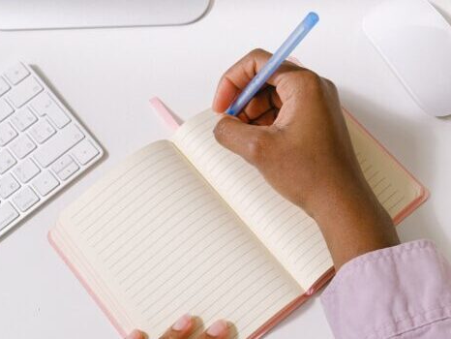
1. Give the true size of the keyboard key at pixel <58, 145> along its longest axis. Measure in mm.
That's around 44 mm.
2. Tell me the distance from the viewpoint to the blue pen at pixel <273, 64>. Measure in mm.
I'd estimate 788 mm.
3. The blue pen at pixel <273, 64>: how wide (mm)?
I'd estimate 9 mm.
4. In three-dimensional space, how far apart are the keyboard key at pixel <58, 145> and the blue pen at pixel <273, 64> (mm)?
That's roughly 197 mm.
